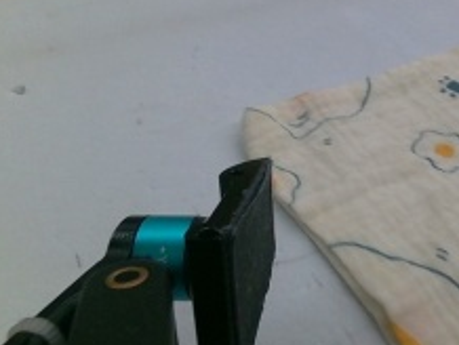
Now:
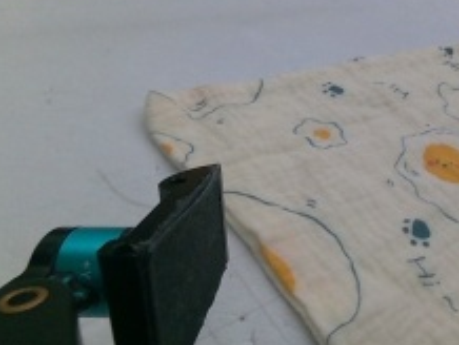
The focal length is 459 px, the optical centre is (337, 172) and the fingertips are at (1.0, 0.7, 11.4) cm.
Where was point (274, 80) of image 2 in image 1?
[383, 79]
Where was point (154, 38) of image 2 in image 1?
[246, 31]
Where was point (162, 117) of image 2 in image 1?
[261, 141]
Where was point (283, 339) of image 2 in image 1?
out of view
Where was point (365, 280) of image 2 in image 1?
out of view
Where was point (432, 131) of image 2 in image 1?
out of view
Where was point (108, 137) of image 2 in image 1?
[205, 170]
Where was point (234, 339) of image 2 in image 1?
out of view
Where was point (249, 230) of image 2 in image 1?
[373, 298]
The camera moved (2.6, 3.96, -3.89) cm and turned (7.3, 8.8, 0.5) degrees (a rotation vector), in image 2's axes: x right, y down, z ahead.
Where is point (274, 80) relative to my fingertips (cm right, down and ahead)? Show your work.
In image 1: (383, 79)
Lens distortion: small
Without the rotation = (383, 79) rotated by (-7.3, -8.8, -0.5) degrees = (312, 139)
Disparity in y = 139 - 80 = 59 px
Pixels from centre = 139 - 172 = -33 px
Depth = (focal length · move down - pixels from centre · move ahead) / disparity = (459 · 3.96 - (-33) · (-3.89)) / 59 = (1817.64 - 128.37) / 59 = 1689.27 / 59 = 28.6 cm
Right of the camera = (x - centre x) · depth / focal length = (274 - 337) · 28.6 / 459 = -3.9 cm
Down from the camera = (y - centre y) · depth / focal length = (80 - 172) · 28.6 / 459 = -5.7 cm
From the fingertips = (right, down, depth) - fingertips = (-3.9, -5.7, 28.6) - (1.0, 0.7, 11.4) = (-4.9, -6.4, 17.2) cm
Between the fingers? no
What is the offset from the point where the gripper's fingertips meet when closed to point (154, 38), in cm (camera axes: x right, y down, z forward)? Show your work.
In image 1: (246, 31)
Lens distortion: small
Without the rotation = (246, 31) rotated by (-7.3, -8.8, -0.5) degrees = (173, 89)
Disparity in y = 89 - 38 = 51 px
Pixels from centre = 89 - 172 = -83 px
Depth = (focal length · move down - pixels from centre · move ahead) / disparity = (459 · 3.96 - (-83) · (-3.89)) / 51 = (1817.64 - 322.87) / 51 = 1494.77 / 51 = 29.3 cm
Right of the camera = (x - centre x) · depth / focal length = (154 - 337) · 29.3 / 459 = -11.7 cm
Down from the camera = (y - centre y) · depth / focal length = (38 - 172) · 29.3 / 459 = -8.6 cm
From the fingertips = (right, down, depth) - fingertips = (-11.7, -8.6, 29.3) - (1.0, 0.7, 11.4) = (-12.7, -9.3, 17.9) cm
Between the fingers? no
